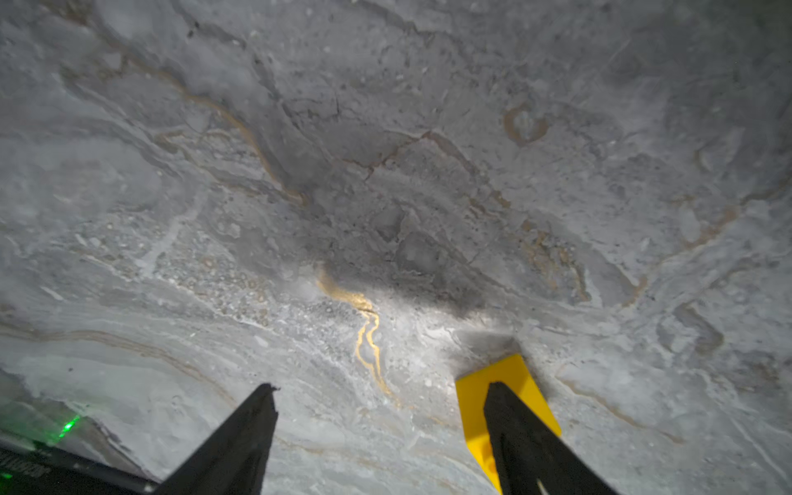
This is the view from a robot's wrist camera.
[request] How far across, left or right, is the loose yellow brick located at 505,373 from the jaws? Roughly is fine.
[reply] Right: 5 centimeters
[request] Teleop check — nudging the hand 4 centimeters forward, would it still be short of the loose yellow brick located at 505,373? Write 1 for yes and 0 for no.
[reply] 0
